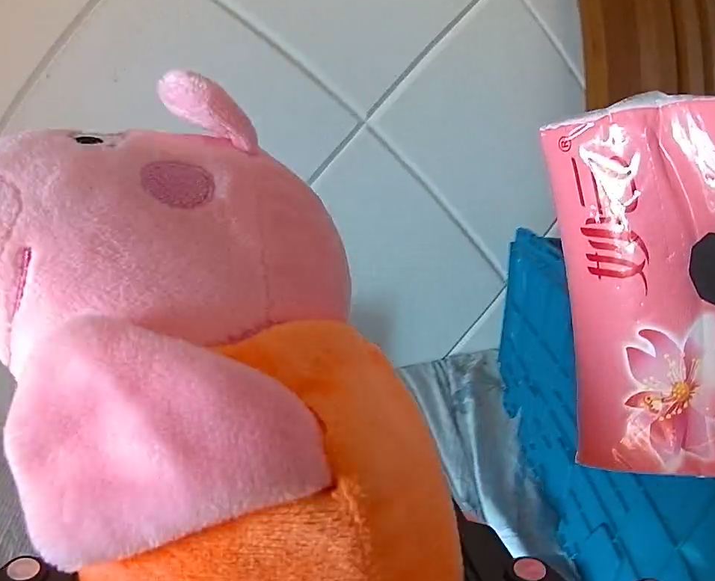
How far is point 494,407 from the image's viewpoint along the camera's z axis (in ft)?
2.349

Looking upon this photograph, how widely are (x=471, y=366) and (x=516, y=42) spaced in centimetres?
64.7

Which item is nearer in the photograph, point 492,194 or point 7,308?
point 7,308

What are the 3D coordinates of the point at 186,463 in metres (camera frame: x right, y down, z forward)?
(-0.026, 0.027, 0.065)

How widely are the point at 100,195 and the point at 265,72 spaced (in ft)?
2.093

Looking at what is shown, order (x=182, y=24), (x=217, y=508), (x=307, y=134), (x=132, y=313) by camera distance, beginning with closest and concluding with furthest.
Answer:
(x=217, y=508)
(x=132, y=313)
(x=182, y=24)
(x=307, y=134)

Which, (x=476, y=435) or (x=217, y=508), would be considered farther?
(x=476, y=435)

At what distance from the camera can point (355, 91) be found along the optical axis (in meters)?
0.709

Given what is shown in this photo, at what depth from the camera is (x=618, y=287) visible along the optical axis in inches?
7.05

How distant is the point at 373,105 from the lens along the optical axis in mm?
728

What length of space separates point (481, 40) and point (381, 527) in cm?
89.4

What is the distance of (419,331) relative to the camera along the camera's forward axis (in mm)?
916

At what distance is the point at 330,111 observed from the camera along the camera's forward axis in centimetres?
70.4

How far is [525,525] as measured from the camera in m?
0.477

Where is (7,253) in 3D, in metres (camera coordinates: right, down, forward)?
(-0.076, -0.011, 0.081)

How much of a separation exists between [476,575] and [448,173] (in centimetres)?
80.7

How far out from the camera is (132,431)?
66 millimetres

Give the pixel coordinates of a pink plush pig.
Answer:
[153, 331]
